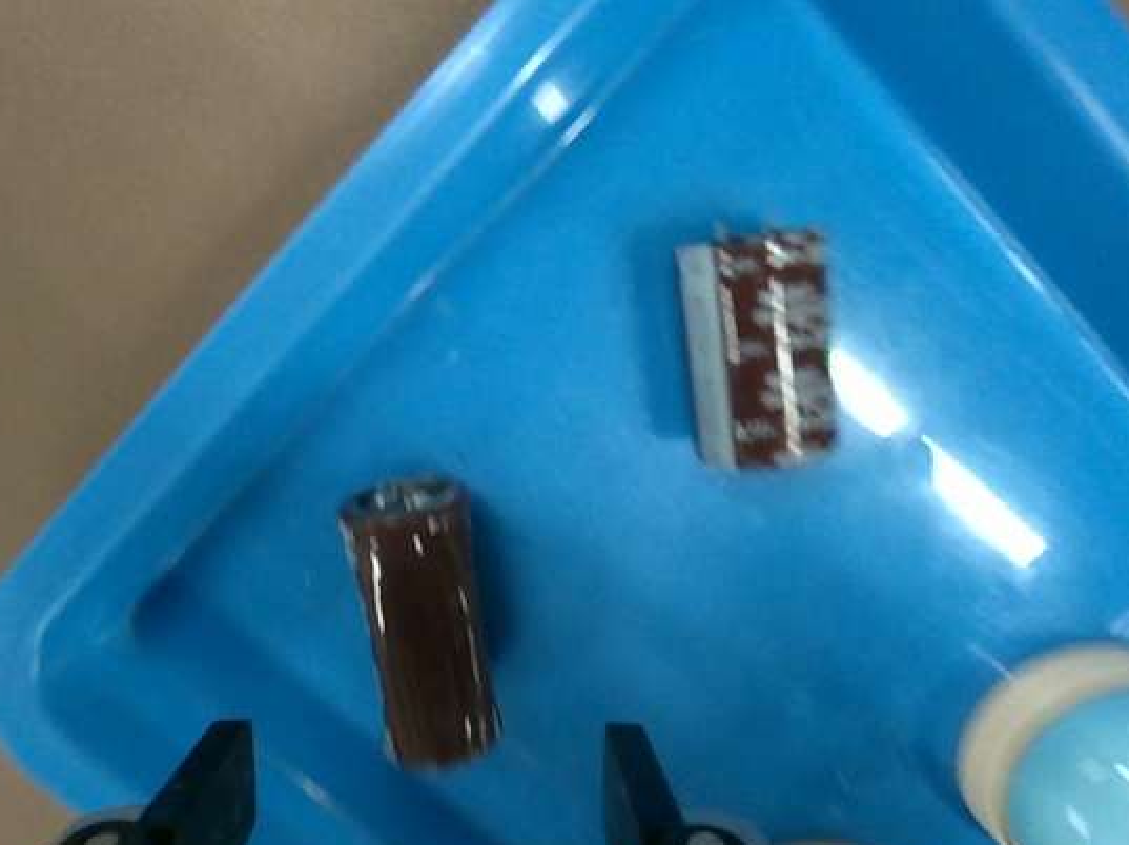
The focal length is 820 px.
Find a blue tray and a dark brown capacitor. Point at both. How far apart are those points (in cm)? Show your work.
Blue tray: at (467, 320), depth ~ 18.3 cm
Dark brown capacitor: at (408, 530), depth ~ 17.1 cm
Gap across the image ~ 4.8 cm
Depth gap = 18.3 - 17.1 = 1.2 cm
Distance = sqrt(gap across the image**2 + depth gap**2) = sqrt(4.8**2 + 1.2**2) = 4.9 cm
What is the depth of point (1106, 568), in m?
0.20
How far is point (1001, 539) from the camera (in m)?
0.20
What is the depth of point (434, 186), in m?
0.15
